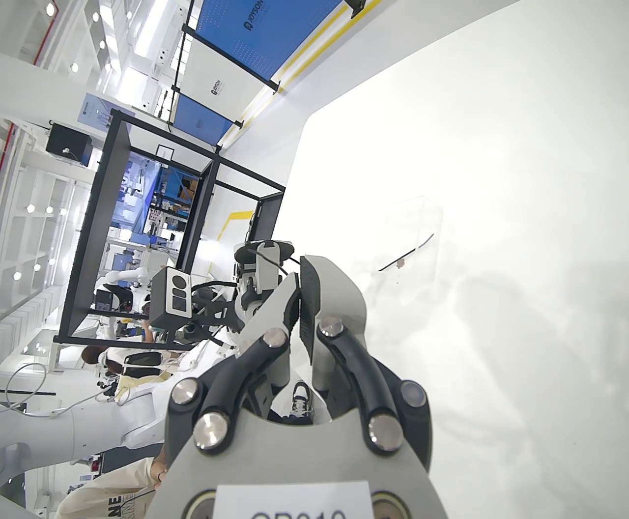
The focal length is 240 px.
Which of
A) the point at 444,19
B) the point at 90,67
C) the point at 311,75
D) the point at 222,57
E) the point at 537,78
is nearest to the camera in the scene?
the point at 537,78

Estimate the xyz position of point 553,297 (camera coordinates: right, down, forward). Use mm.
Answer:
(212, 40, 191)

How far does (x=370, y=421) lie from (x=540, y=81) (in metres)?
0.375

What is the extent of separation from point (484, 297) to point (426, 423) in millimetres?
229

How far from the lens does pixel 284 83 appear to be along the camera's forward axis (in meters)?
3.012

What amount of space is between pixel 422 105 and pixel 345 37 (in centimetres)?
242.6

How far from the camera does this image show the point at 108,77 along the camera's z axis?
3.721m

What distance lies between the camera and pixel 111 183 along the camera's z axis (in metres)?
0.826

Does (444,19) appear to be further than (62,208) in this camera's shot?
No

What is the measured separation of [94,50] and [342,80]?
172.72 inches

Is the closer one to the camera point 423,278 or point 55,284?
point 423,278

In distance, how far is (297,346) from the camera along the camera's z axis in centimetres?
45.9

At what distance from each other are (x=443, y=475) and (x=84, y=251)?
3.288ft

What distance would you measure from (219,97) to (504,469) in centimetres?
450.9

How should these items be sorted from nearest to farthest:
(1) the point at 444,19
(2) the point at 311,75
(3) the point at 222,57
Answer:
(1) the point at 444,19 → (2) the point at 311,75 → (3) the point at 222,57

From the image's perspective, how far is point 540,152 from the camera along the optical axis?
222 millimetres

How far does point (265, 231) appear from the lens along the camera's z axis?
1224 millimetres

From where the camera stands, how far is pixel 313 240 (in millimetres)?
505

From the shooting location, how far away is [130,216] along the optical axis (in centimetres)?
373.1

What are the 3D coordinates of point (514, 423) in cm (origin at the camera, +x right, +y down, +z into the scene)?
(17.9, 15.0, 18.8)

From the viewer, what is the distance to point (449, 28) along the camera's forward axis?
3.757ft

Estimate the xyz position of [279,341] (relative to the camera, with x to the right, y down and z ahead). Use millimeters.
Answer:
(-10, 32, 82)

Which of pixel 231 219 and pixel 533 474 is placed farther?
pixel 231 219
